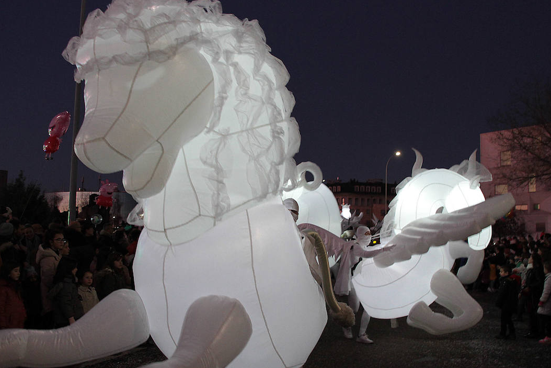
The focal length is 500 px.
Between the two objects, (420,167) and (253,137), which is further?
(420,167)

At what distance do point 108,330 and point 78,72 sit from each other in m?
1.25

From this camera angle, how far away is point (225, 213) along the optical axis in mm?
2288

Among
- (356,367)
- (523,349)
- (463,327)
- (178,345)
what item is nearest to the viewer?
(178,345)

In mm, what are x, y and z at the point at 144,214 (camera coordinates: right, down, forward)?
(-651, 154, 2498)

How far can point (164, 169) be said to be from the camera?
7.37 feet

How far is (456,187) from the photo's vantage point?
5.29 meters

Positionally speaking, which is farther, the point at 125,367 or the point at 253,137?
the point at 125,367

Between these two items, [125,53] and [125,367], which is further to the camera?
[125,367]

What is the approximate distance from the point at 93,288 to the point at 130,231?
3.83 metres

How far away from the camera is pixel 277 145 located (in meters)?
2.39

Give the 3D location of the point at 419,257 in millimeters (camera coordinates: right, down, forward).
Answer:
(1582, 810, 5420)

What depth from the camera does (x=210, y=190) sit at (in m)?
2.26

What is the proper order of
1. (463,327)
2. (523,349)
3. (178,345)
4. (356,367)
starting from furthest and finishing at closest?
1. (523,349)
2. (356,367)
3. (463,327)
4. (178,345)

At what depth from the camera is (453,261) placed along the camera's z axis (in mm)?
5331

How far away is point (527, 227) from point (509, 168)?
48.4 ft

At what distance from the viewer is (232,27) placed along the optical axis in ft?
8.04

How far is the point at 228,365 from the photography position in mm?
2203

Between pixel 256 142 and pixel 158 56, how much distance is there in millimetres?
565

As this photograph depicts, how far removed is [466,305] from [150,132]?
313 centimetres

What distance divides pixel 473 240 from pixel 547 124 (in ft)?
60.9

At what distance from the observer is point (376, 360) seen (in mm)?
6351

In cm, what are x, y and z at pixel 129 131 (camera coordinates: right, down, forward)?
(-61, -22, 211)
